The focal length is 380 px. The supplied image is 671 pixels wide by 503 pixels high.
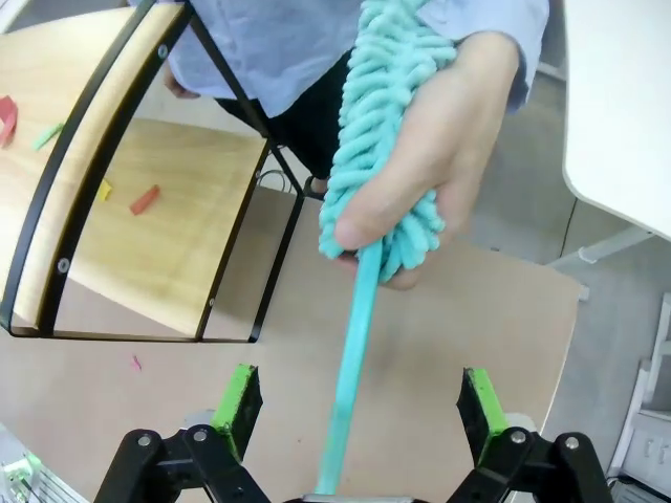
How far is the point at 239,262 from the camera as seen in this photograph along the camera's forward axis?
518 mm

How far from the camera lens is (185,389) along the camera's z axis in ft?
1.657

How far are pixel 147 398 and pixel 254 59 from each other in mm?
504

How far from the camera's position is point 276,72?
44.3 centimetres

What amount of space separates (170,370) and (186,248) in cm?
24.8

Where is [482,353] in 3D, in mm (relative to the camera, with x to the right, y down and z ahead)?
(182, 105, 413)

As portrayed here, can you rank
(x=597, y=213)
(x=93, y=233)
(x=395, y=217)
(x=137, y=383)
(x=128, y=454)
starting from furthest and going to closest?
(x=597, y=213) > (x=137, y=383) > (x=93, y=233) > (x=395, y=217) > (x=128, y=454)

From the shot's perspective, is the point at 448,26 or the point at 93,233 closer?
the point at 448,26

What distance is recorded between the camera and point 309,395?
0.458 meters

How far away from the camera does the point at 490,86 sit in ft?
0.473

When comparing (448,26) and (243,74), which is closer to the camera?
(448,26)

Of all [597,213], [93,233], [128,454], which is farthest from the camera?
[597,213]

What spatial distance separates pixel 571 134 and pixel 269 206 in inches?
16.99

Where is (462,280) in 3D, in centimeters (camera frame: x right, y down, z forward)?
(16.2, 2.0, 43.7)

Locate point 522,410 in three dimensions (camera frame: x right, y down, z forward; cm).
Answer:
(23.0, 17.3, 38.7)

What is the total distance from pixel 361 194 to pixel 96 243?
0.383 metres

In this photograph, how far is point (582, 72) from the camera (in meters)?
0.427

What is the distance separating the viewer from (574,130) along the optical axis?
1.383ft

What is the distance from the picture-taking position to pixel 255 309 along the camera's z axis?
0.498 metres

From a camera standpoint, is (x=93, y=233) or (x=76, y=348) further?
(x=76, y=348)

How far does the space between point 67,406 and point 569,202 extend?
4.903 ft

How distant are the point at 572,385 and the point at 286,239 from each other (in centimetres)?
110.6

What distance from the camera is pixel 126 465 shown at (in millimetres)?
81
